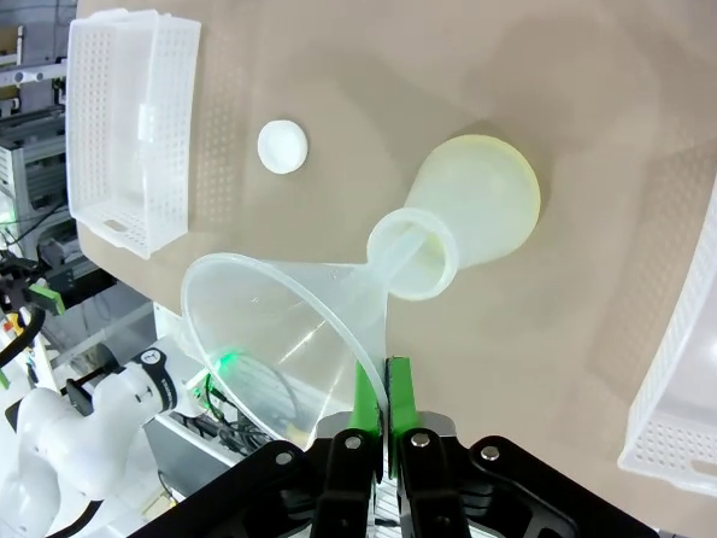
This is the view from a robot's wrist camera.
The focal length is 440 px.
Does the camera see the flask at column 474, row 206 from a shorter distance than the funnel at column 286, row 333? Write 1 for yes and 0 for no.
0
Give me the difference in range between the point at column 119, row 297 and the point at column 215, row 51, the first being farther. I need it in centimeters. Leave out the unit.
195.5
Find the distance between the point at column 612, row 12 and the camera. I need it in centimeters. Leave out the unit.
25.1
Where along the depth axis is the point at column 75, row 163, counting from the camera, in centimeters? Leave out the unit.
52.4
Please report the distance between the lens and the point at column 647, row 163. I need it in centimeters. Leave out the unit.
28.0
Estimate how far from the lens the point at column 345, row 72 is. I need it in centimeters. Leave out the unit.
37.0
